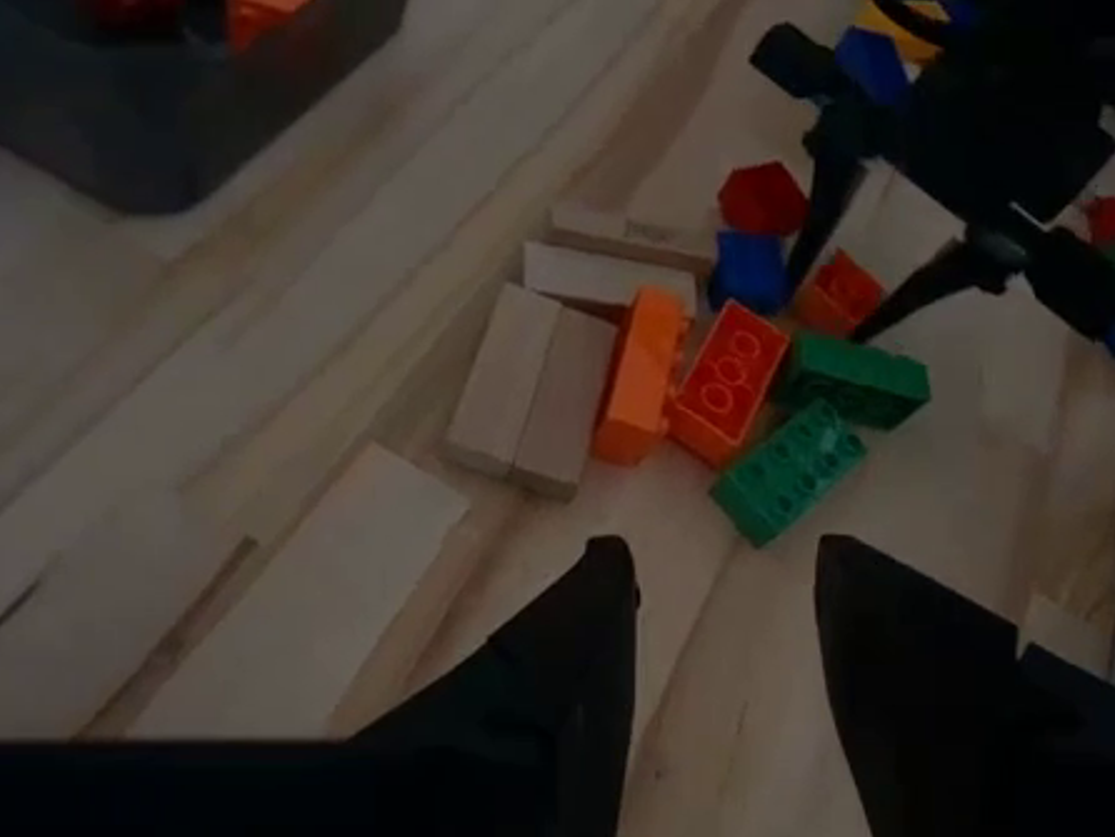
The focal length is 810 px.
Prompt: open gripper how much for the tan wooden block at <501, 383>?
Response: 2.4 cm

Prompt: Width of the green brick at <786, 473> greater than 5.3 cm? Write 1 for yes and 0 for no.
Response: 0

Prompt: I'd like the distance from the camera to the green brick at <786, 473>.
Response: 32.7 cm

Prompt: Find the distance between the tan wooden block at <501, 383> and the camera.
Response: 30.4 cm

